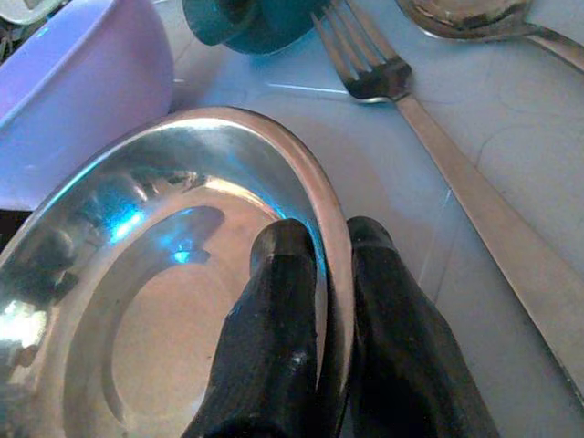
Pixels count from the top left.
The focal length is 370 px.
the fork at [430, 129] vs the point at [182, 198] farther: the point at [182, 198]
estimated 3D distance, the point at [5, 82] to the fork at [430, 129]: 25.7 cm
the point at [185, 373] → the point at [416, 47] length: 13.8 cm
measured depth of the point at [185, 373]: 11.7 cm
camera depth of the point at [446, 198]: 10.5 cm
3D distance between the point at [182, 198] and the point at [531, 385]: 13.0 cm
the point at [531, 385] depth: 7.5 cm
